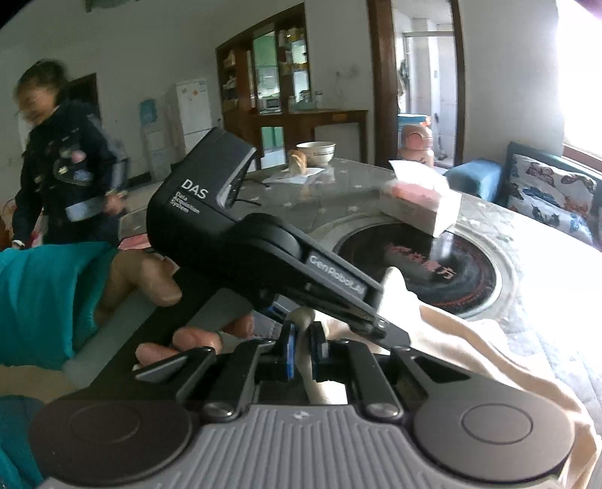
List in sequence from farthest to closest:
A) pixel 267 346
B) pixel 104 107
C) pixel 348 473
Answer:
pixel 104 107
pixel 267 346
pixel 348 473

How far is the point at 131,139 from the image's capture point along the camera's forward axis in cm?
346.6

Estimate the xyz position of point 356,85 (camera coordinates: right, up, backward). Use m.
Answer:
(0.512, 1.619, -2.185)

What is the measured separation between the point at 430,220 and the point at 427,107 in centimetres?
418.5

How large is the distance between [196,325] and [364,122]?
8.544 ft

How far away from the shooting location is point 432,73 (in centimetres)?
317.3

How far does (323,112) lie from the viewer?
7.194 feet

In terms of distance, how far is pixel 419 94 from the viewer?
3.431 meters

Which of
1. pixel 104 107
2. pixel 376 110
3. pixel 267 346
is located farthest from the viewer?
pixel 104 107

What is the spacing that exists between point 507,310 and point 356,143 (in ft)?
8.159

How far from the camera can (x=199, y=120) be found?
3.775 m

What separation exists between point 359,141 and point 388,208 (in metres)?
2.233

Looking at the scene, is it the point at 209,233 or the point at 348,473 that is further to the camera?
the point at 209,233

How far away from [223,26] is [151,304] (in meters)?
4.995

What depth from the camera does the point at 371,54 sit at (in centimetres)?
191.4

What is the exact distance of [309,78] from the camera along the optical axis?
8.391 feet

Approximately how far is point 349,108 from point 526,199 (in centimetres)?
181.4

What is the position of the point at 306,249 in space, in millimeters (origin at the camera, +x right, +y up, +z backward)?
(3, 6, -146)

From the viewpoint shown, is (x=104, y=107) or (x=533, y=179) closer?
(x=533, y=179)

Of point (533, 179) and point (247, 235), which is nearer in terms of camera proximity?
point (247, 235)

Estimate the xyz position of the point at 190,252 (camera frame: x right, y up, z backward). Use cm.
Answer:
(-6.4, 0.4, -15.4)

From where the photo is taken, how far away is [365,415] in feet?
0.178

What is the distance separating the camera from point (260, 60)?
366.8 centimetres
